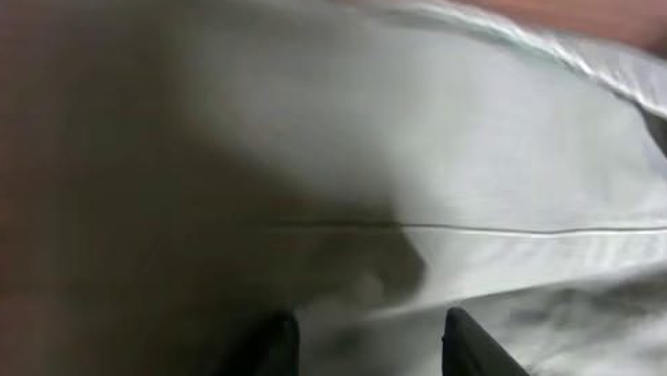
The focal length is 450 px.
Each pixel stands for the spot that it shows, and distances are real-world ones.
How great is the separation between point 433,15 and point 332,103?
0.176 feet

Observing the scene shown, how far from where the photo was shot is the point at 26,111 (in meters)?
0.102

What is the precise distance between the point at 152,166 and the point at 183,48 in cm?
3.1

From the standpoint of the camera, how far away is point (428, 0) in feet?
0.498

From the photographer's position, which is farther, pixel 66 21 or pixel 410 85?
pixel 410 85

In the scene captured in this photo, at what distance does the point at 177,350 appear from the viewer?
108mm

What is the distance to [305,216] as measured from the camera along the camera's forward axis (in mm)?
125

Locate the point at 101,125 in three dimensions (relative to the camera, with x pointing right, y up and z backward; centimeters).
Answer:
(-5.4, 1.5, -10.6)

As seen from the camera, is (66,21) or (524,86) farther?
(524,86)

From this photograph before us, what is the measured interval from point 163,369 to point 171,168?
4.7cm

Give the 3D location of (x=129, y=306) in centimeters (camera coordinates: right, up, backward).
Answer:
(-4.7, -2.7, -10.5)

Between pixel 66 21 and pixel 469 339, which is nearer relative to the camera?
pixel 469 339

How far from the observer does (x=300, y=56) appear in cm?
12.9

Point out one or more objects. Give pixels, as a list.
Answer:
- shorts (466, 160)

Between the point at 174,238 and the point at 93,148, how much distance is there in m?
0.028

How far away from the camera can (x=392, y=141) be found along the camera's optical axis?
0.138m

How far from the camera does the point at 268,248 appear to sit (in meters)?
0.120

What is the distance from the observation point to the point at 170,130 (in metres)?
0.111
